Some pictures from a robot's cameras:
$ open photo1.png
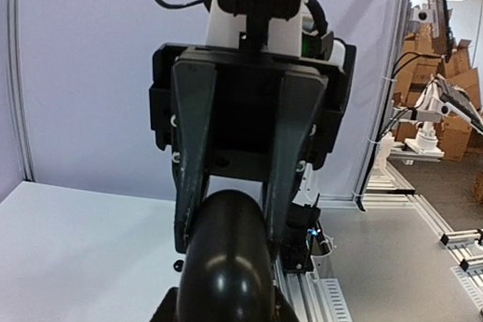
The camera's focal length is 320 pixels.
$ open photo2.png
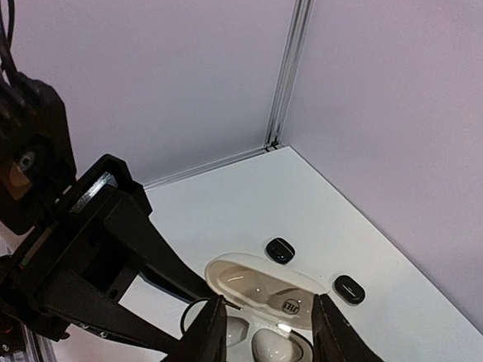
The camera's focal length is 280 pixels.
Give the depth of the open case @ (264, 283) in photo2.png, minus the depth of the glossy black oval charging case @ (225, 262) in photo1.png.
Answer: 3.9 centimeters
